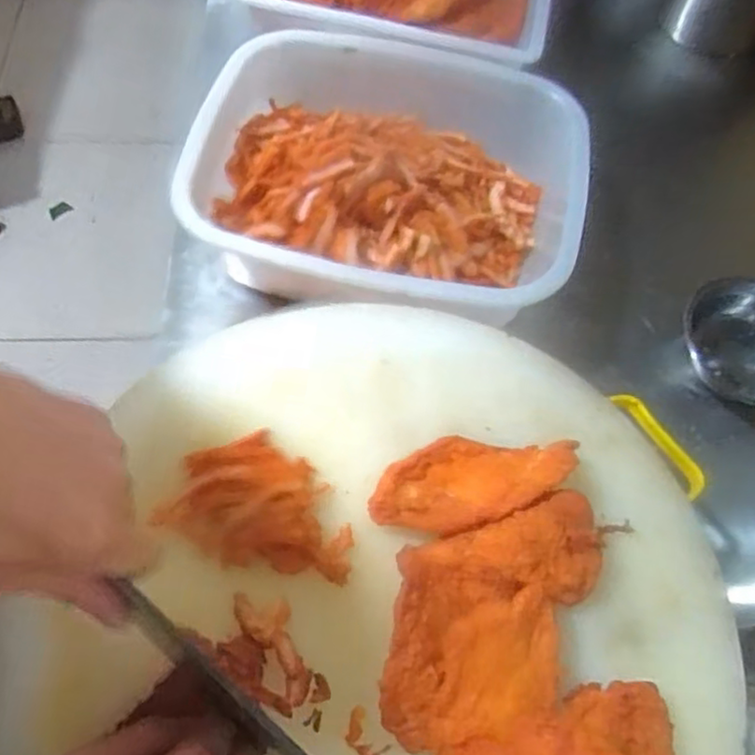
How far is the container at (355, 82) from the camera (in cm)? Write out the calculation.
Endpoints: (184, 148), (587, 206)
Actual span ≈ 36.4 cm
Span in the image = √((587 − 184)² + (206 − 148)²) = 407 px
Focal length ≈ 660 px
Depth = focal length × actual span / span in the image = 660 × 36.4 / 407 = 59.0 cm
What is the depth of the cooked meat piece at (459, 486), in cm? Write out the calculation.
Endpoints: (378, 481), (564, 481)
Actual span ≈ 11.2 cm
Span in the image = 564 − 378 = 186 px
Depth = focal length × actual span / span in the image = 660 × 11.2 / 186 = 39.7 cm
